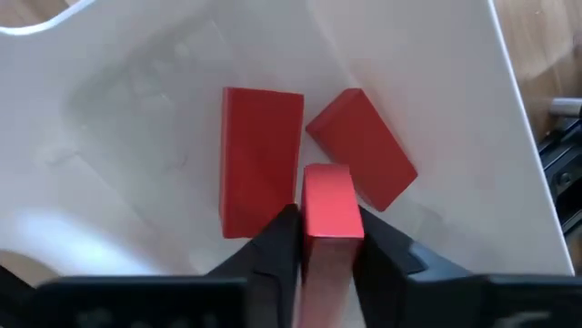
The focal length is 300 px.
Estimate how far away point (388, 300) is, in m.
0.067
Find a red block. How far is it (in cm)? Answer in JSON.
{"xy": [327, 195], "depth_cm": 9.4}
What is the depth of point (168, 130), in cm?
13.5
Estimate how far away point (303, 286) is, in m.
0.093
